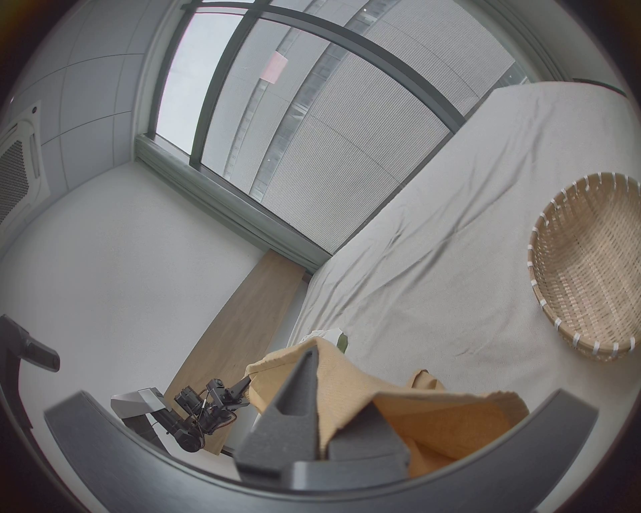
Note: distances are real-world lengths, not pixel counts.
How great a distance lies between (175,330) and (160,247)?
2.153 feet

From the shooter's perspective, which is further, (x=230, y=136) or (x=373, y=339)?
(x=230, y=136)

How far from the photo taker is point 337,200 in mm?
1266

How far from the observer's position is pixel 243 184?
1.402 m

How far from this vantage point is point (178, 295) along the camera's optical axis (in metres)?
0.931

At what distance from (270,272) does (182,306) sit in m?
0.696

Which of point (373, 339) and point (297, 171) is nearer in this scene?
point (373, 339)

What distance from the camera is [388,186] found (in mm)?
1098

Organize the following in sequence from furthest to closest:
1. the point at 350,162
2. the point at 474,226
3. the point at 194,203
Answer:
1. the point at 194,203
2. the point at 350,162
3. the point at 474,226

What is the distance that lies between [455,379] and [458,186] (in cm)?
59.4

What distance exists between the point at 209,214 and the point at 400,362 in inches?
70.41

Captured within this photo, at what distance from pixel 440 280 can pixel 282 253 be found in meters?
1.314

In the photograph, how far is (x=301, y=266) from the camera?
5.232 ft

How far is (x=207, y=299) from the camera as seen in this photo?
3.407 ft

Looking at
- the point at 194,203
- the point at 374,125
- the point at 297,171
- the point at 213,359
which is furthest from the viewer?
the point at 194,203

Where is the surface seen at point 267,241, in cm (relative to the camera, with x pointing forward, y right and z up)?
(145.9, -45.9, 13.6)

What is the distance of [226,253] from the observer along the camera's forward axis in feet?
4.422

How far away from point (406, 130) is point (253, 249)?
1.518m

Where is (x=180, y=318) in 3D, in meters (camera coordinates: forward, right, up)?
(0.858, -0.865, -0.378)

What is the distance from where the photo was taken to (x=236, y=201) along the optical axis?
1.312 m

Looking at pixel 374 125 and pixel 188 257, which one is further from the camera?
pixel 188 257

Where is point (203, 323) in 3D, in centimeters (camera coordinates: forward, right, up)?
(92.5, -73.8, -41.6)

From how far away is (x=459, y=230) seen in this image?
0.395 metres
